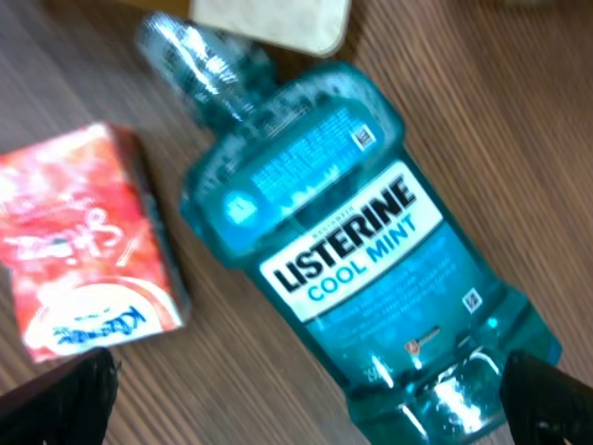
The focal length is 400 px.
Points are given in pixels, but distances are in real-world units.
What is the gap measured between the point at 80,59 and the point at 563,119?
186mm

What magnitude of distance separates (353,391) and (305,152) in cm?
7.6

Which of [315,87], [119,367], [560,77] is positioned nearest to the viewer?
[315,87]

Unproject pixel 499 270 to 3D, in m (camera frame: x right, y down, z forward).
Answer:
(0.084, 0.020, 0.162)

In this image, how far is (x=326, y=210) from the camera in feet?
0.366

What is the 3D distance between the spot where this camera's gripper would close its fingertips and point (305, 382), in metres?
0.083

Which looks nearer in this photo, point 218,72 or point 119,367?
point 218,72

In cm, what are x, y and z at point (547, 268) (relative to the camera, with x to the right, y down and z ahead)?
(10.4, 1.9, 16.2)

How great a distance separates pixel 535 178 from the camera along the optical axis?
0.156m

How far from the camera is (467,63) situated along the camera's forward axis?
0.491ft

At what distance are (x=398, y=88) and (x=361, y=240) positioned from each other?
71 millimetres

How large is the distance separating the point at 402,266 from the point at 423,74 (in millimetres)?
80

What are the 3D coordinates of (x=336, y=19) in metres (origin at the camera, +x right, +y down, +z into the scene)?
(0.012, -0.061, 0.120)

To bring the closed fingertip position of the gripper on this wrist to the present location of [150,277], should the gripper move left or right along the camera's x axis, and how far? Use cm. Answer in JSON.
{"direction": "left", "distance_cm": 5.1}

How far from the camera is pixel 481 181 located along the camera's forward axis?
15.7cm

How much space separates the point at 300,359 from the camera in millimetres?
169

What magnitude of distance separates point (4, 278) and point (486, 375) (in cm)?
18.2

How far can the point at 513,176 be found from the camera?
15.6 centimetres

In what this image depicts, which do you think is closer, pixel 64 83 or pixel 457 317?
pixel 457 317

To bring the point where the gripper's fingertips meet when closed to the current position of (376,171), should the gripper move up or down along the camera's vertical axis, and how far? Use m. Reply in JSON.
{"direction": "up", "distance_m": 0.049}

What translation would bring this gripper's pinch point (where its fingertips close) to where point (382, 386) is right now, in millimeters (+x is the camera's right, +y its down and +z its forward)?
(23, 15, 26)

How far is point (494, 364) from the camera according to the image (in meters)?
0.117

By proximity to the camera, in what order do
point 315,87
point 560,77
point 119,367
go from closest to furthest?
point 315,87 < point 560,77 < point 119,367

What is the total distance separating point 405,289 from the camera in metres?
0.115

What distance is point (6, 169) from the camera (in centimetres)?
12.7

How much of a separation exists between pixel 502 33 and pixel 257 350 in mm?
158
